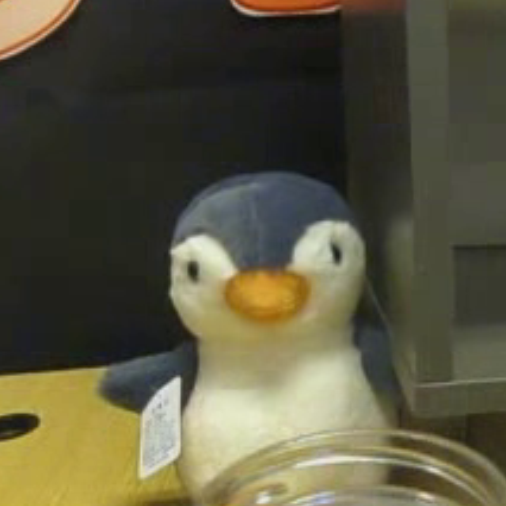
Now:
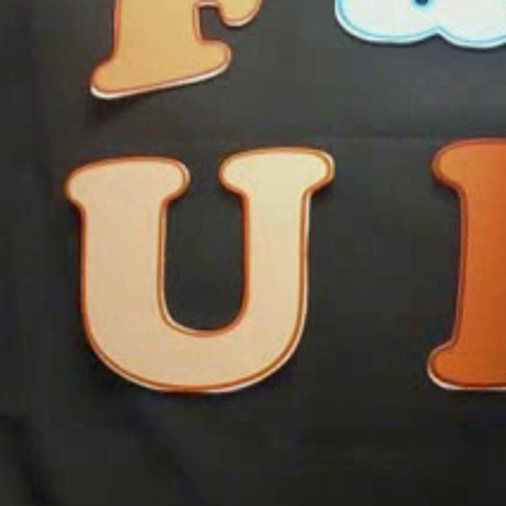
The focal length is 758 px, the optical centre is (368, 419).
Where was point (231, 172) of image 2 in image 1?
out of view
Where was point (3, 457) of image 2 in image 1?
out of view
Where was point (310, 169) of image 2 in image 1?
out of view
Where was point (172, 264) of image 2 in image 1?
out of view
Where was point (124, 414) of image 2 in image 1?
out of view
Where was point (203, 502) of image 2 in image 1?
out of view
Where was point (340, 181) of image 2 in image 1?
out of view
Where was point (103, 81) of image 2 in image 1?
out of view
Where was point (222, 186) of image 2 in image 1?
out of view
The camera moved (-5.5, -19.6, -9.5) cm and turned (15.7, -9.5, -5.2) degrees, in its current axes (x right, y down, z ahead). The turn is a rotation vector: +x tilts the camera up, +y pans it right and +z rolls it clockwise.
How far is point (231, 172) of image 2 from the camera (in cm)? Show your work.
Match in image 1: out of view, so can't triangulate
Depth ≈ 80.8 cm
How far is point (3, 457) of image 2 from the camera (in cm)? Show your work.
Match in image 1: out of view, so can't triangulate
Depth ≈ 87.3 cm
